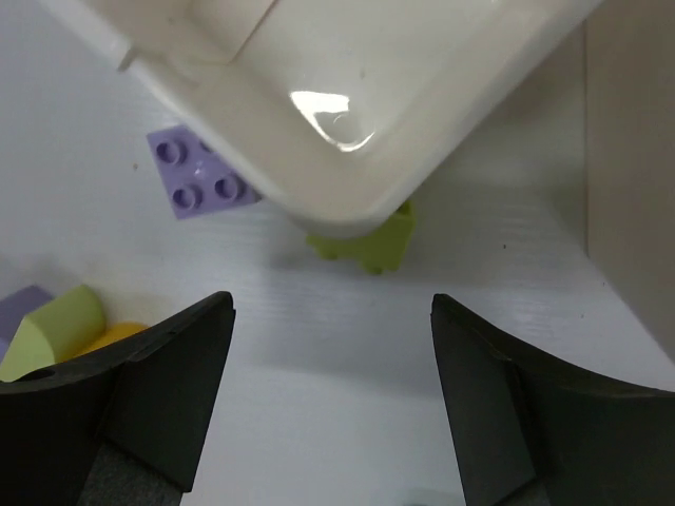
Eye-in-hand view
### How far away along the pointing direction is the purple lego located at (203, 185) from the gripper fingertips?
Estimated 28 millimetres.

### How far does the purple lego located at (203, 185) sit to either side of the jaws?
Looks like 44 millimetres to the left.

